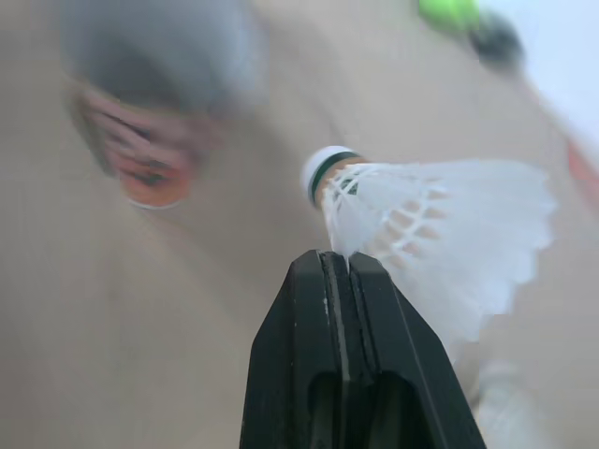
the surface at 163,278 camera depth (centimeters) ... 23
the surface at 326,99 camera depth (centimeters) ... 37
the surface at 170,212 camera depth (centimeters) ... 25
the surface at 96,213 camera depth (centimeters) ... 23
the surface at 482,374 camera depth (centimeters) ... 25
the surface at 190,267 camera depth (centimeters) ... 24
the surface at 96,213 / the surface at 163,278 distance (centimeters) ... 6
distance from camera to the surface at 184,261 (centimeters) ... 24
